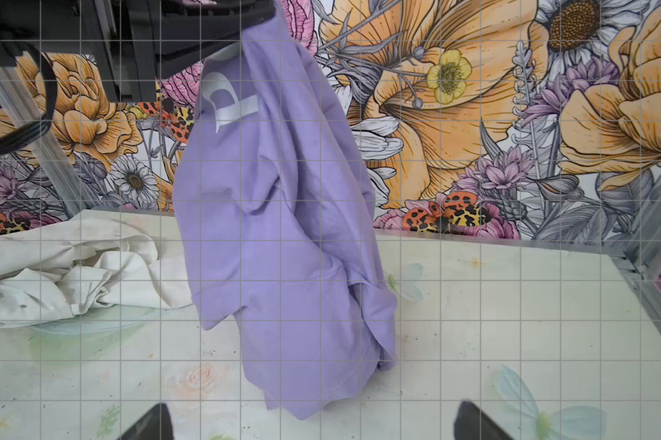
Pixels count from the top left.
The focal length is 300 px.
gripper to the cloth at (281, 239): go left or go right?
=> Left for the cloth at (281, 239).
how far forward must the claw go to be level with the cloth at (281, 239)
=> Around 13.4 centimetres forward.
